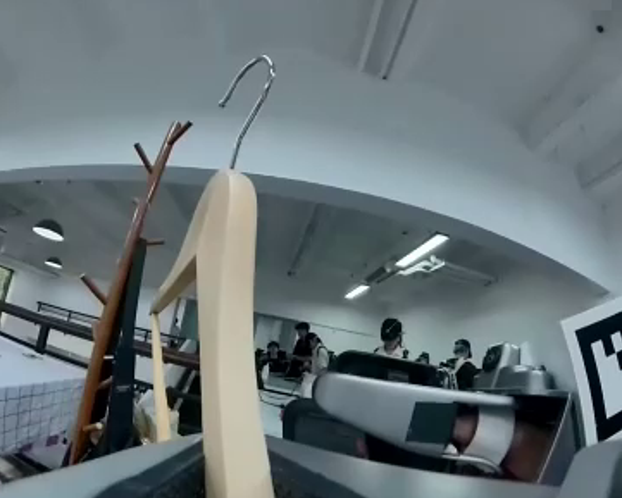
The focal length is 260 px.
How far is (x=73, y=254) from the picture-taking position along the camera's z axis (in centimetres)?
455.2

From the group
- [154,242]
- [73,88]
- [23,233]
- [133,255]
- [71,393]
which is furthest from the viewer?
[23,233]

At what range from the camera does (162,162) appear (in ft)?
2.124

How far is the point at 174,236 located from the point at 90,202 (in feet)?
6.241

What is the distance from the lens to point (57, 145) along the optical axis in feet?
4.826

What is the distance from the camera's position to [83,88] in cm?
170.6

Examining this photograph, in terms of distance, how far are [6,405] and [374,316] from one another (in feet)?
21.420

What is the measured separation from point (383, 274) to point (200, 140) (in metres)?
3.969

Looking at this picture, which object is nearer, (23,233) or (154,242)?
(154,242)

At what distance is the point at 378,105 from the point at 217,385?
7.643 ft

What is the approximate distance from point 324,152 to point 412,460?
182.0cm

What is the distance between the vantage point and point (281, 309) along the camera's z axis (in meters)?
5.877

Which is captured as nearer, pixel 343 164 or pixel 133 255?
pixel 133 255

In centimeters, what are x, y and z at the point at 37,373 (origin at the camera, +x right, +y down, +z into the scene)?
(-115.7, 50.0, 61.3)

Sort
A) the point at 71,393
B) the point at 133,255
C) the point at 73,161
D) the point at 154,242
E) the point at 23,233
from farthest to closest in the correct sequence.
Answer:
the point at 23,233, the point at 73,161, the point at 71,393, the point at 154,242, the point at 133,255

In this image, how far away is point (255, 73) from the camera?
6.396ft

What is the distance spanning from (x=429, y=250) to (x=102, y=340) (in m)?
3.935

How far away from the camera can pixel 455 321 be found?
468.2 cm

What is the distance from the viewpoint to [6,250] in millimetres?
3373

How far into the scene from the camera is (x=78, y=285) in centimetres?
456.5

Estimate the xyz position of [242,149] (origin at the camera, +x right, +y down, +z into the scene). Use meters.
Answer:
(-0.419, -0.674, 1.684)

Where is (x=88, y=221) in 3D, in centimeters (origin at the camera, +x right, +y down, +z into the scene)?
(-448.3, -83.1, 416.3)

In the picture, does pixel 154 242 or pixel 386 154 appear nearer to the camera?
pixel 154 242
